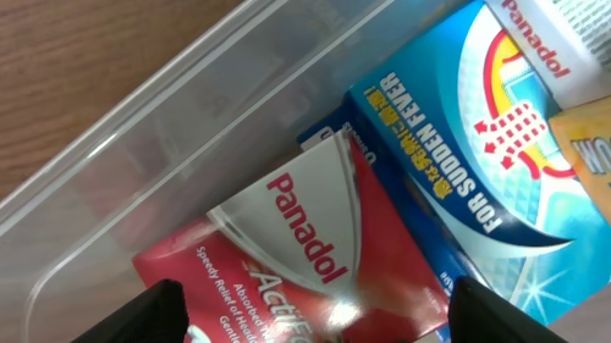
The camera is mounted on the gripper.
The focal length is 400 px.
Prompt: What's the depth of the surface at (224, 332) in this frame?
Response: The surface at (224, 332) sits about 0.115 meters away.

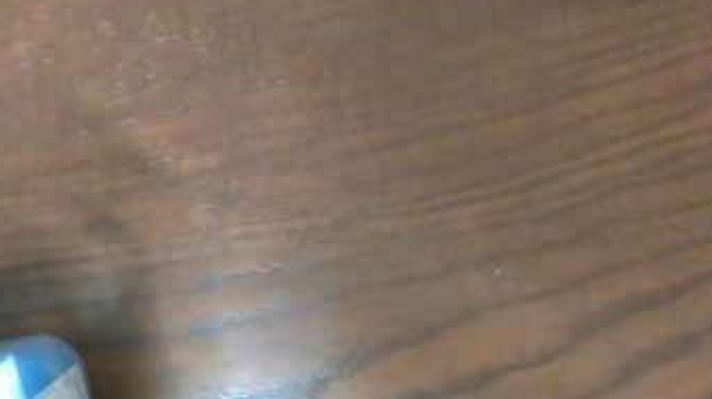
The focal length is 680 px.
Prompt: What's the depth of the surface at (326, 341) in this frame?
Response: The surface at (326, 341) sits about 0.264 meters away.

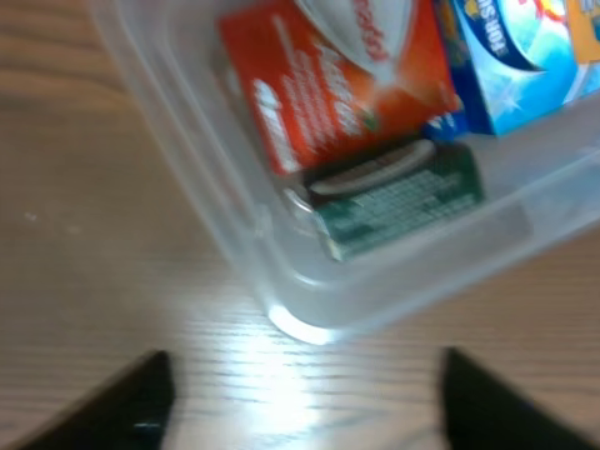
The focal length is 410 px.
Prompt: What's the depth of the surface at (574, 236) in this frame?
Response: The surface at (574, 236) sits about 0.228 meters away.

